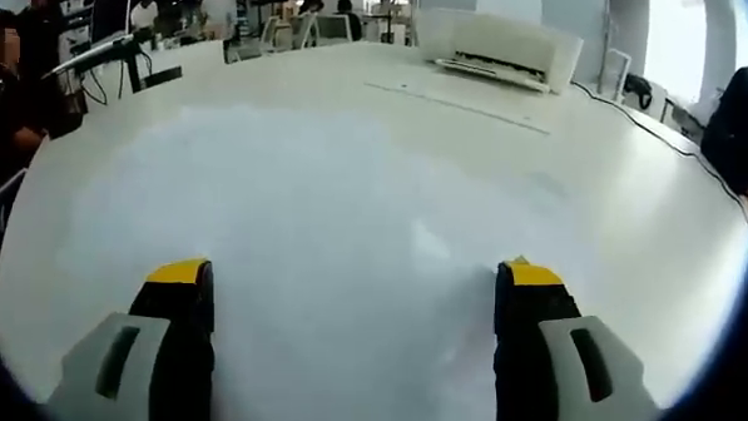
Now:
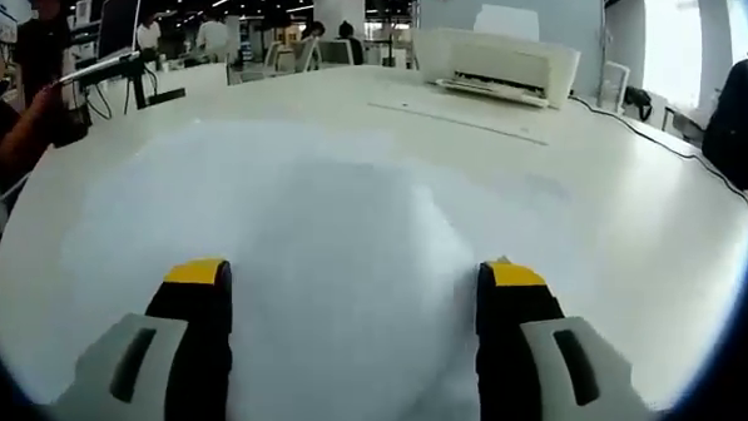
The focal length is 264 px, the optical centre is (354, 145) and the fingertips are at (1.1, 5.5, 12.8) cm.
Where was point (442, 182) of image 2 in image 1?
[442, 174]
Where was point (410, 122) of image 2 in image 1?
[410, 107]
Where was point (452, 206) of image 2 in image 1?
[452, 199]
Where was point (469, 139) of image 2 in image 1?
[467, 126]
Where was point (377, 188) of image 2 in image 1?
[375, 181]
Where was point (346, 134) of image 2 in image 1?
[339, 120]
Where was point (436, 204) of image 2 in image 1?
[437, 198]
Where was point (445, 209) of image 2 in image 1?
[446, 203]
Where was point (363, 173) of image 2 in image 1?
[361, 164]
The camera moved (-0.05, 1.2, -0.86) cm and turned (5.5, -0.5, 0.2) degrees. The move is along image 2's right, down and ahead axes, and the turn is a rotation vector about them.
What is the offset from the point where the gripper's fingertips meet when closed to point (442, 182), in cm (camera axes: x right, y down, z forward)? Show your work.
In image 1: (442, 174)
Lens distortion: small
Without the rotation = (442, 174) rotated by (-5.5, 0.5, -0.2) degrees = (446, 200)
Disparity in y = 200 - 182 = 18 px
Pixels from centre = 200 - 145 = 55 px
Depth = (focal length · move down - pixels from centre · move ahead) / disparity = (264 · 1.2 - 55 · (-0.86)) / 18 = (316.8 - (-47.3)) / 18 = 364.1 / 18 = 20.2 cm
Right of the camera ≈ 7.1 cm
Down from the camera ≈ 2.9 cm
From the fingertips = (right, down, depth) - fingertips = (7.1, 2.9, 20.2) - (1.1, 5.5, 12.8) = (6.0, -2.6, 7.4) cm
Would the fingertips close on that exact spot? no
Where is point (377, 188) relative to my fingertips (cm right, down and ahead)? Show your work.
In image 1: (375, 181)
Lens distortion: small
Without the rotation = (375, 181) rotated by (-5.5, 0.5, -0.2) degrees = (378, 207)
Disparity in y = 207 - 188 = 19 px
Pixels from centre = 207 - 145 = 62 px
Depth = (focal length · move down - pixels from centre · move ahead) / disparity = (264 · 1.2 - 62 · (-0.86)) / 19 = (316.8 - (-53.32)) / 19 = 370.12 / 19 = 19.5 cm
Right of the camera = (x - centre x) · depth / focal length = (377 - 354) · 19.5 / 264 = 1.7 cm
Down from the camera = (y - centre y) · depth / focal length = (188 - 145) · 19.5 / 264 = 3.2 cm
From the fingertips = (right, down, depth) - fingertips = (1.7, 3.2, 19.5) - (1.1, 5.5, 12.8) = (0.6, -2.3, 6.7) cm
Would the fingertips close on that exact spot? no
